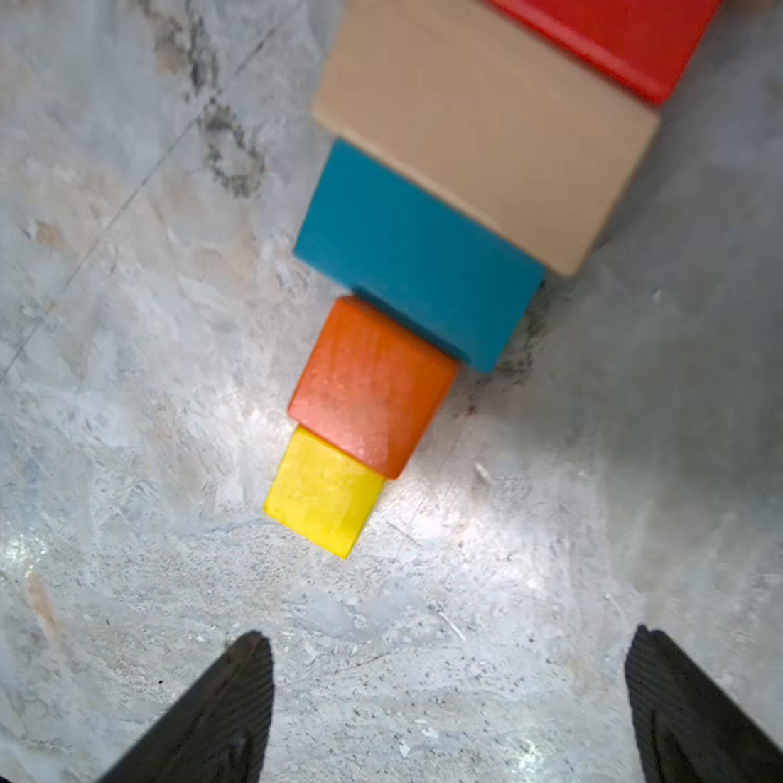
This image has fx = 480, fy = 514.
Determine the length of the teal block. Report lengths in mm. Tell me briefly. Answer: 50 millimeters end to end.
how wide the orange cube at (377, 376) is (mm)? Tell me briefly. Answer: I'd put it at 30 millimeters.
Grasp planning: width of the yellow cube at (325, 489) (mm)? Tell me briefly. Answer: About 25 millimeters across.
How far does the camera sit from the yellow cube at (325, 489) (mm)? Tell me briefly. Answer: Its depth is about 121 millimeters.
